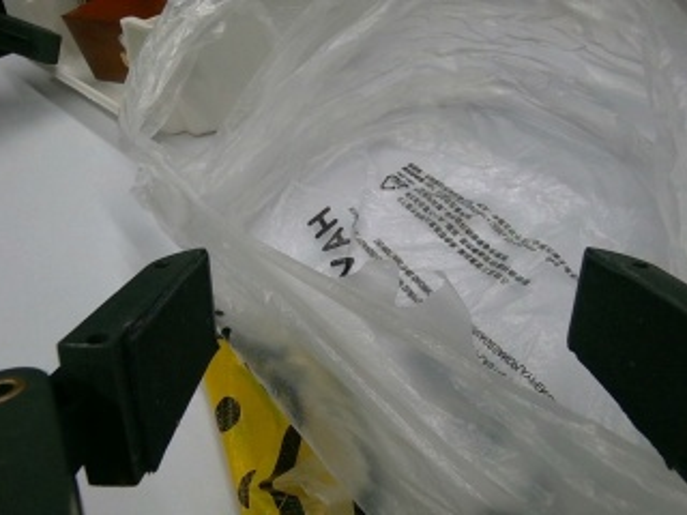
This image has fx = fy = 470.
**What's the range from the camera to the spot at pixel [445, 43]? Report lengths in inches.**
11.0 inches

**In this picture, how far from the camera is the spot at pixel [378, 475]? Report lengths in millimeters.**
112 millimeters

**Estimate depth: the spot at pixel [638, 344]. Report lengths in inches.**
3.3 inches

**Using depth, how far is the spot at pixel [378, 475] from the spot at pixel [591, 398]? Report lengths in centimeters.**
8.9 centimeters

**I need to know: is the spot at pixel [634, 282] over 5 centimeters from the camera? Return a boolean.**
true

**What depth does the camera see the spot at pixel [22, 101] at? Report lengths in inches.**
15.5 inches

